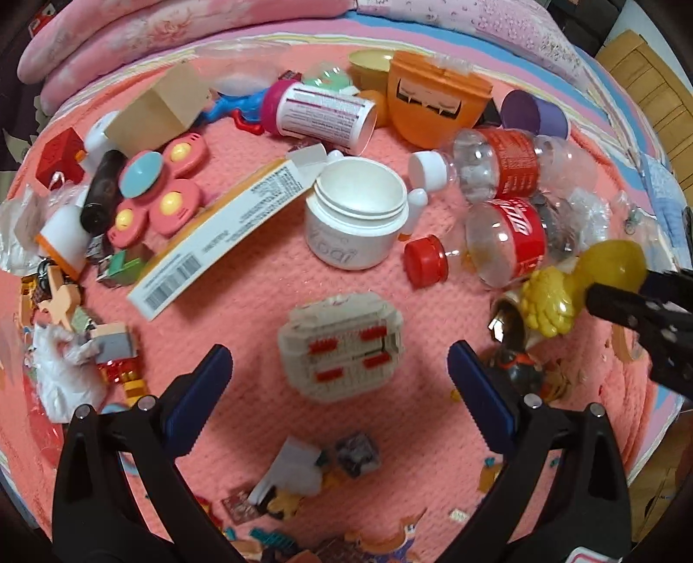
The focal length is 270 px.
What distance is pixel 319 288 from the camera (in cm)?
17.4

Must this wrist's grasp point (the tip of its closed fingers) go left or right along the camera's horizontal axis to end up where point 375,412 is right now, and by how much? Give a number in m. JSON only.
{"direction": "right", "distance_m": 0.021}

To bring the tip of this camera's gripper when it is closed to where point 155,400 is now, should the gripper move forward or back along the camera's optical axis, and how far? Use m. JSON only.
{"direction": "back", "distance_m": 0.066}

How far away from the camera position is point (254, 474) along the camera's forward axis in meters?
0.132

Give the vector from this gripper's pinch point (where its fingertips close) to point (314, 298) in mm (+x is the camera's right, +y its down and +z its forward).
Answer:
(-18, -20, 41)

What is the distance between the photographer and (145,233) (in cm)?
17.8

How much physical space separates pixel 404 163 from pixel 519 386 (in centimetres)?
19.9

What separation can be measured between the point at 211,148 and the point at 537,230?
0.903 ft

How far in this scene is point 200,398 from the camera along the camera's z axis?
78 millimetres

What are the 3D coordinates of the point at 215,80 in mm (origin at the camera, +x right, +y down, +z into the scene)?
(-153, -234, 231)

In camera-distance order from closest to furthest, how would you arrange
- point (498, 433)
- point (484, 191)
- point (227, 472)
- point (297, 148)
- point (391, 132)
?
1. point (498, 433)
2. point (227, 472)
3. point (484, 191)
4. point (297, 148)
5. point (391, 132)

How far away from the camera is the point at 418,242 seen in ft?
0.527

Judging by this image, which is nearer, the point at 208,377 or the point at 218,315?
the point at 208,377

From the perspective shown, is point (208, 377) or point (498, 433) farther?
point (208, 377)

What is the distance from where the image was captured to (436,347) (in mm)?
170

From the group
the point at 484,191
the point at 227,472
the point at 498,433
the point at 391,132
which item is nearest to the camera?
the point at 498,433

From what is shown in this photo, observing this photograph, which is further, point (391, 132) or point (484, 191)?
point (391, 132)

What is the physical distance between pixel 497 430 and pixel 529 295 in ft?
0.362

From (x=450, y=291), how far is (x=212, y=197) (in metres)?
0.197

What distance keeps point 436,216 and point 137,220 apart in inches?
9.71

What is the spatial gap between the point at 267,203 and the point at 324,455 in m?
0.151

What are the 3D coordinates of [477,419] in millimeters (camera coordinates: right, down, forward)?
(48, 52, 78)

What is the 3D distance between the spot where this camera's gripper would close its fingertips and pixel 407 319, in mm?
60

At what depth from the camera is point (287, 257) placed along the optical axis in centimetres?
17.8

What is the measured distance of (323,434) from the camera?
0.146m

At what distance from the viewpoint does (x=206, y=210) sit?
0.150 metres

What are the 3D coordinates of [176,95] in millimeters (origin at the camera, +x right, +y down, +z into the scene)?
(-146, -157, 160)
